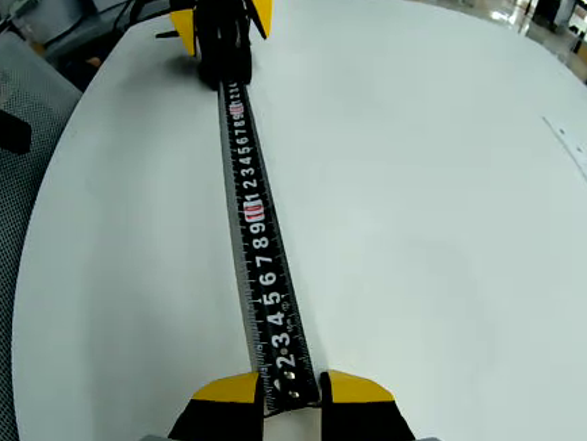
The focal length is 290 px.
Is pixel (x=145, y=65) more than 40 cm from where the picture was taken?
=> No.
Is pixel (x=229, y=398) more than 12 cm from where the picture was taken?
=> No.
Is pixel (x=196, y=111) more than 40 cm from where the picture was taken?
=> No.
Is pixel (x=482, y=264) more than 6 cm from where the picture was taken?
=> Yes.
